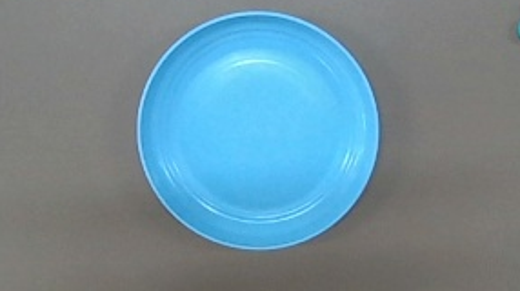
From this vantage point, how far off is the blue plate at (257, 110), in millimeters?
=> Approximately 595 millimeters
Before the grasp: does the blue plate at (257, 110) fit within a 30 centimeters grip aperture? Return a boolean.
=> True
